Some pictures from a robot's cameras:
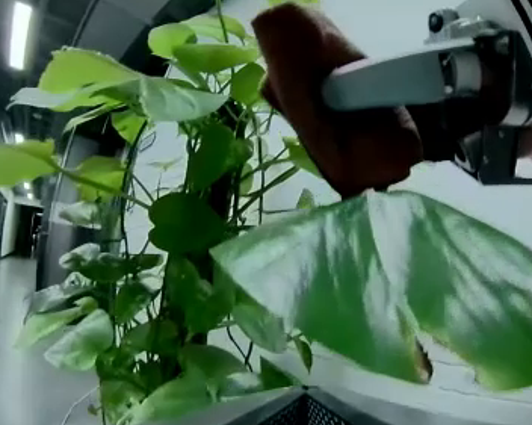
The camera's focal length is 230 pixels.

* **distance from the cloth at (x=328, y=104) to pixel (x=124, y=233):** 40.5 cm
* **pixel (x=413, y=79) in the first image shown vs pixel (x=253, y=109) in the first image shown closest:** pixel (x=413, y=79) in the first image shown
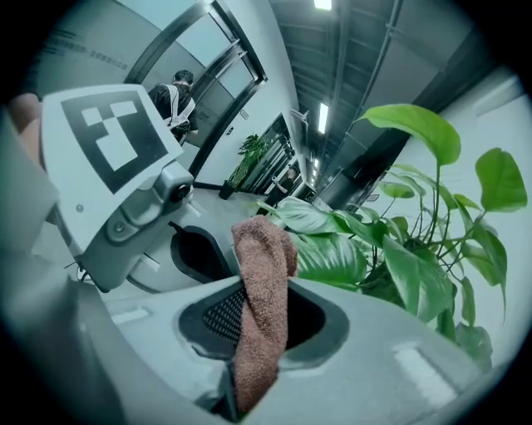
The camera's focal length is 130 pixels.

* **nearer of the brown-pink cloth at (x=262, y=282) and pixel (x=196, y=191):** the brown-pink cloth at (x=262, y=282)
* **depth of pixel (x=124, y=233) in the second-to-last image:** 40.0 cm
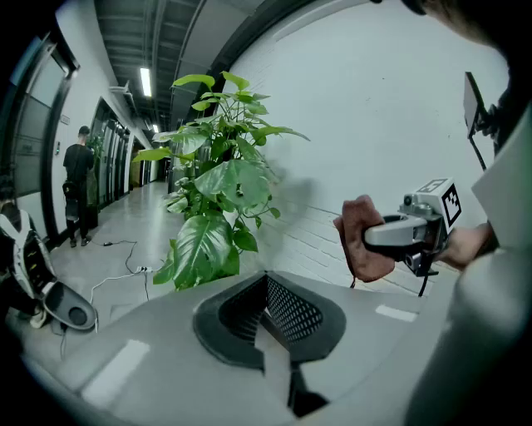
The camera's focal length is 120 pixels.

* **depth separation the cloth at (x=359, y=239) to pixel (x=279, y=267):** 56.8 cm
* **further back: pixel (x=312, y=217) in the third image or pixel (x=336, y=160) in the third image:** pixel (x=312, y=217) in the third image
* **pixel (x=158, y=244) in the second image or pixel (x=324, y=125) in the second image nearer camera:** pixel (x=158, y=244) in the second image
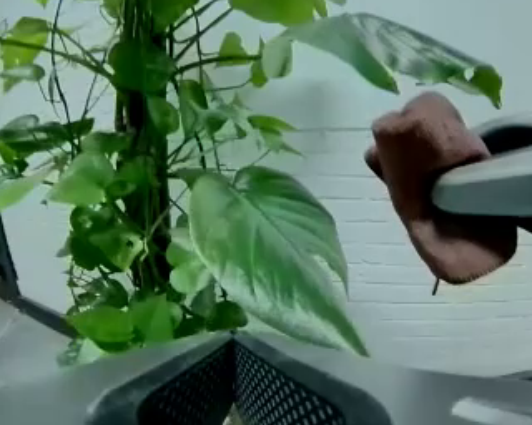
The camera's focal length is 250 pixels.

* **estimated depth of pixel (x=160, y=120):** 30.4 cm
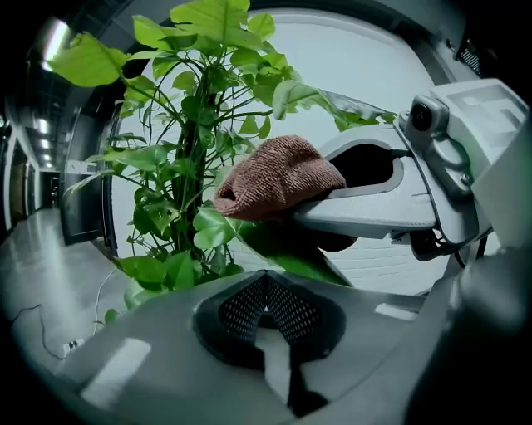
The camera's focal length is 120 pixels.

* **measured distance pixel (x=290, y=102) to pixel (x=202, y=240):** 32.3 cm
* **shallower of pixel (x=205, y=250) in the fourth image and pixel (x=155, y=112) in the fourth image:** pixel (x=205, y=250) in the fourth image
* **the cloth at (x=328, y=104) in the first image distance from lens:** 14.0 cm
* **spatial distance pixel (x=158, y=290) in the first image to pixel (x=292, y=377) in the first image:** 25.3 cm
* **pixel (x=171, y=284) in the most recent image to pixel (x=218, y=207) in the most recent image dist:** 23.8 cm
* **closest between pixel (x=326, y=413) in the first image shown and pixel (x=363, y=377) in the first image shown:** pixel (x=326, y=413) in the first image shown
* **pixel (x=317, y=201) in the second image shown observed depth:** 313.4 cm
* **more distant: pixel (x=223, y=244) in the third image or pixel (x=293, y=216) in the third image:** pixel (x=293, y=216) in the third image
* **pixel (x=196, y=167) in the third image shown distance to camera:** 56.8 cm
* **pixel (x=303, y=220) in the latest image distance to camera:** 10.3 cm
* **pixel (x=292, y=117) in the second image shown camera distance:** 303.5 cm
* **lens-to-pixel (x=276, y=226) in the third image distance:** 74.8 cm
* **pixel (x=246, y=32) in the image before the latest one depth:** 61.3 cm
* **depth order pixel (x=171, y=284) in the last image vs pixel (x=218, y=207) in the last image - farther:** pixel (x=171, y=284) in the last image
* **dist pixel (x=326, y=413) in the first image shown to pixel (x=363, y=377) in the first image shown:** 52.5 cm
